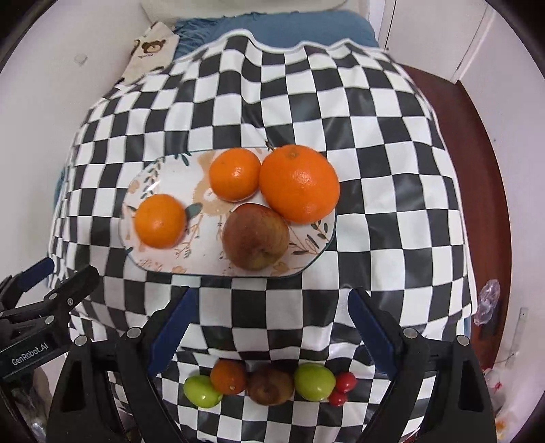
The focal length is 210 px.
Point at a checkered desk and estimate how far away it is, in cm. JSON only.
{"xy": [392, 164], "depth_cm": 21.3}
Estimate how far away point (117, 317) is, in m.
0.22
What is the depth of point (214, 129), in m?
0.25
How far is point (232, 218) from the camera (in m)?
0.20
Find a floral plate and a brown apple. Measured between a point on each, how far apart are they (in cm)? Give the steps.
Floral plate: at (164, 177), depth ≈ 26.2 cm
Brown apple: at (255, 237), depth ≈ 19.0 cm
Offset in the image plane ≈ 15.9 cm
Depth offset = 26.2 - 19.0 = 7.2 cm
Distance = sqrt(offset in the image plane^2 + depth offset^2) = sqrt(15.9^2 + 7.2^2) = 17.5 cm
